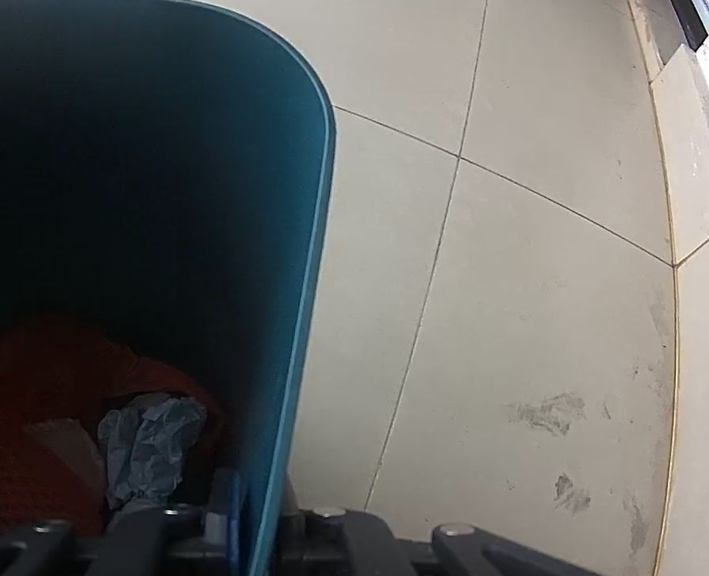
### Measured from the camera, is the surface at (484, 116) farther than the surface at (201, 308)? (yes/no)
Yes

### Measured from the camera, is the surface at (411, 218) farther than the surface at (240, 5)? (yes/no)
No

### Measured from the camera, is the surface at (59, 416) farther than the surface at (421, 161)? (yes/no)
No

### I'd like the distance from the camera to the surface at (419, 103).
0.592 meters

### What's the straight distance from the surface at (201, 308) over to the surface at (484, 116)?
0.442 meters

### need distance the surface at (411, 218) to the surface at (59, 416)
0.330 meters

